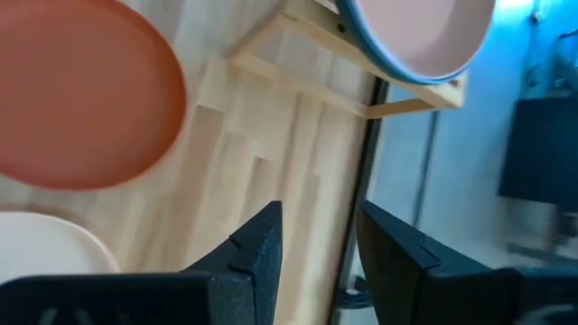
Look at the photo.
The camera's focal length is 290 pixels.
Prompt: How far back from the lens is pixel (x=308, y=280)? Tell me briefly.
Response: Looking through the camera, pixel (x=308, y=280) is about 460 millimeters away.

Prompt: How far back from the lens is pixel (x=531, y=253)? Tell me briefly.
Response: Looking through the camera, pixel (x=531, y=253) is about 2740 millimeters away.

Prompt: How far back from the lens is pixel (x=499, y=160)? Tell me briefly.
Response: Looking through the camera, pixel (x=499, y=160) is about 2403 millimeters away.

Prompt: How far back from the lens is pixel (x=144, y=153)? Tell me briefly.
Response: Looking through the camera, pixel (x=144, y=153) is about 321 millimeters away.

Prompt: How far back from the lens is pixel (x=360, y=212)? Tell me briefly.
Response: Looking through the camera, pixel (x=360, y=212) is about 99 millimeters away.

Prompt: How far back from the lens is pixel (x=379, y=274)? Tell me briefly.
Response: Looking through the camera, pixel (x=379, y=274) is about 84 millimeters away.

